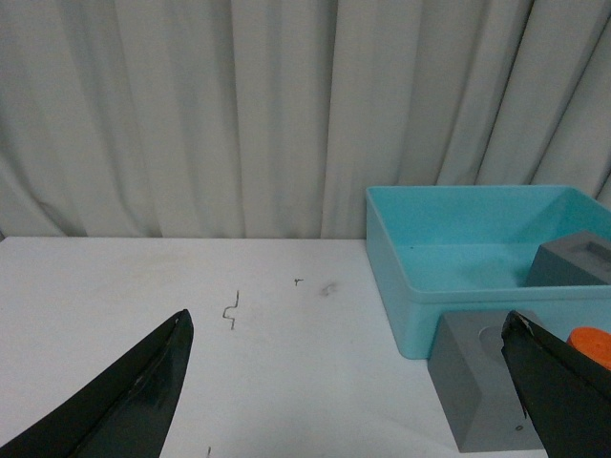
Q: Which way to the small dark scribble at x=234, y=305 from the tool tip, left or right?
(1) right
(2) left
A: (2)
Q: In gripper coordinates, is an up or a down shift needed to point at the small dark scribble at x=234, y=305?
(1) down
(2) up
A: (1)
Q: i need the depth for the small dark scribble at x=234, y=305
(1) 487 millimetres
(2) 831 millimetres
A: (1)
